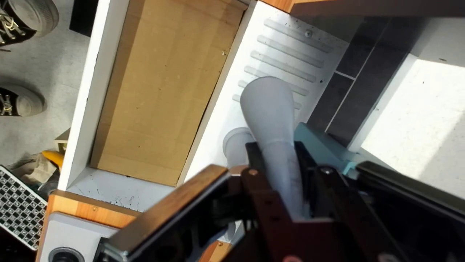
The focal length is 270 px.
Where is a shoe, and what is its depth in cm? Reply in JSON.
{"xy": [21, 104], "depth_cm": 80.2}
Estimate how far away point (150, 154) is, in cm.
44.8
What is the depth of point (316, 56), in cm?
30.3
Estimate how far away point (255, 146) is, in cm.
16.0
